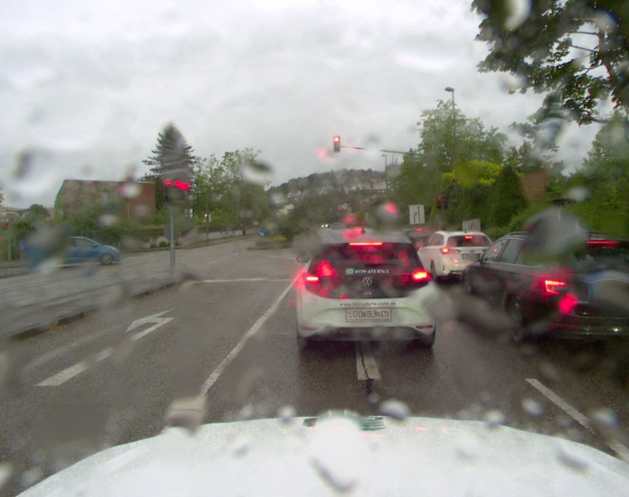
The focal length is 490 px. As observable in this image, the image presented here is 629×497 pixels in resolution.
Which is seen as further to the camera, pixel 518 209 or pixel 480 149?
pixel 480 149

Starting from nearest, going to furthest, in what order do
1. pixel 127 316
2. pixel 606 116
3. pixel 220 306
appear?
pixel 127 316, pixel 220 306, pixel 606 116

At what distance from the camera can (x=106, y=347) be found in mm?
6820

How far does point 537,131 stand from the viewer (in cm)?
1522

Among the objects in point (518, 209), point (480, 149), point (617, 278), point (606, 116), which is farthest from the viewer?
point (480, 149)

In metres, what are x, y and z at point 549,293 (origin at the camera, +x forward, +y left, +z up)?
(5.65, -2.74, -0.51)

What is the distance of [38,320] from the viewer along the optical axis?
8351 millimetres

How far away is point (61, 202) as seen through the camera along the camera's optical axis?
76.0m

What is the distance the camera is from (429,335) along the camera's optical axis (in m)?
5.90

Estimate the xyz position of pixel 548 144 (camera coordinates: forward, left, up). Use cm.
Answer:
(1504, -735, 322)

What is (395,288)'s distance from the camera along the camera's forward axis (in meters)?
5.84

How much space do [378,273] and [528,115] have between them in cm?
1215

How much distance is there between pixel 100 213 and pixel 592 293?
43603 millimetres

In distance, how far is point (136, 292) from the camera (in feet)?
38.6

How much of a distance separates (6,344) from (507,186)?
23655mm

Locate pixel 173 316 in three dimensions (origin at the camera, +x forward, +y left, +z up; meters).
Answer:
(8.95, 2.49, -1.19)

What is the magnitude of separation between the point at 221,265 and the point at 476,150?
1494 inches

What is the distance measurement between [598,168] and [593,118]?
10.5 meters

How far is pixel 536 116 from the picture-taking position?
15.4 m

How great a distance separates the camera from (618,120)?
12.7m

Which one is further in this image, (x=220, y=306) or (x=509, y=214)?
(x=509, y=214)

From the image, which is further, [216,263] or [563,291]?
[216,263]

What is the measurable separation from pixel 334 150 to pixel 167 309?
821 inches
